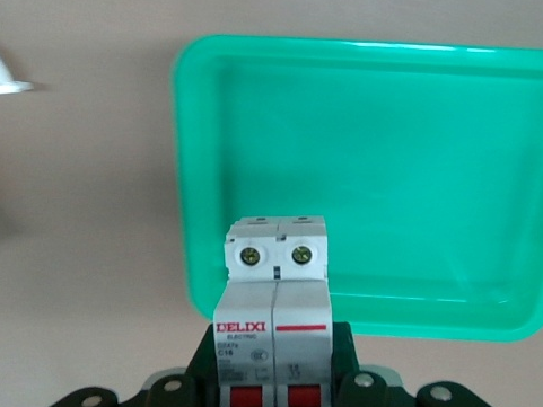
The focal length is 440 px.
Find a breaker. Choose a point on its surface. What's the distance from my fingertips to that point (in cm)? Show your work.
Where the fingertips would meet: pixel (278, 345), depth ≈ 16.4 cm
Breaker: pixel (273, 313), depth ≈ 13.2 cm
Forward = object depth − fingertip depth = 13.2 − 16.4 = -3.2 cm
Right of the fingertips ≈ 0.1 cm
Down from the fingertips ≈ -2.1 cm
Straight-line distance = √(forward² + right² + down²) = √((-3.2)² + 0.1² + (-2.1)²) = 3.8 cm
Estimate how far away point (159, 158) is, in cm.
38.2
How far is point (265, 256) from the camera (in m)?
0.150
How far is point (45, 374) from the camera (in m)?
0.488
